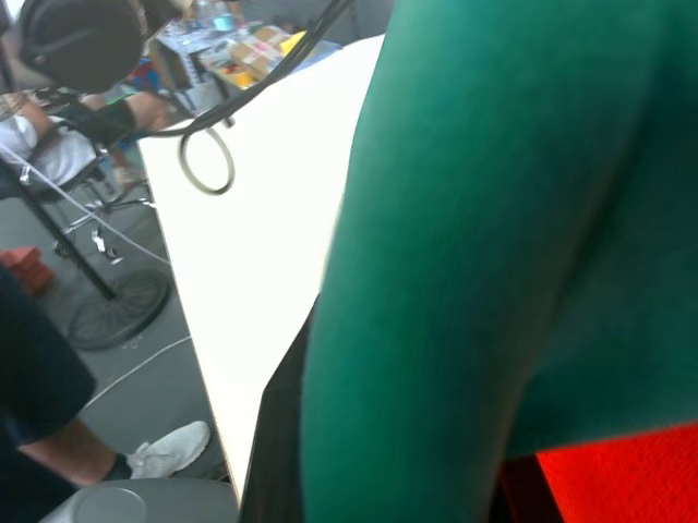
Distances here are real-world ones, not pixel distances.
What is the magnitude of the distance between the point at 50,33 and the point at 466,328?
0.897ft

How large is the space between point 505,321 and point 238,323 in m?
0.288

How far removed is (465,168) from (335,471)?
45 mm

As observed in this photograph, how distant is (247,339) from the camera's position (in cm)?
31.2

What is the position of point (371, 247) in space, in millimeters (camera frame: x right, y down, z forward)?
(4, -2, 61)

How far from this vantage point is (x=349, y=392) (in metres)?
0.061

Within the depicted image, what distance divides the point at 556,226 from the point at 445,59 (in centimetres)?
2.7

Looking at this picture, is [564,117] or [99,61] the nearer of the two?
[564,117]

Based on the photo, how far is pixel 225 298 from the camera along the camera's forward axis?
0.351m

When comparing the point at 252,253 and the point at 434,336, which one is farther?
the point at 252,253

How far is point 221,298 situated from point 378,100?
31.1 centimetres

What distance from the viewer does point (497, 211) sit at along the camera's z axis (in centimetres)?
5.6

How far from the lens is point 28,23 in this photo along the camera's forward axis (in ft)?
0.727

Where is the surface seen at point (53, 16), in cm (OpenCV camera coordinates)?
(-15.0, -12.7, 22.3)

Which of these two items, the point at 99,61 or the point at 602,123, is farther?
the point at 99,61

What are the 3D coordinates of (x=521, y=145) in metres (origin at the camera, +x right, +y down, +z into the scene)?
(0.023, -0.015, 0.055)

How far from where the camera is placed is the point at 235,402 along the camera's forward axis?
10.66 inches

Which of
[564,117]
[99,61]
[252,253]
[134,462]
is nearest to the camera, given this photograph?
[564,117]

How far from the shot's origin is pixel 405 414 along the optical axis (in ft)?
0.190

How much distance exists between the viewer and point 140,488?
0.366 meters

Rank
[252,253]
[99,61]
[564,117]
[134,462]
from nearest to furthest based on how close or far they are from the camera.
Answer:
[564,117] → [99,61] → [252,253] → [134,462]

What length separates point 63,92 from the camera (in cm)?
25.1

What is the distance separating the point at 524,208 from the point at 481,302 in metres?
0.014
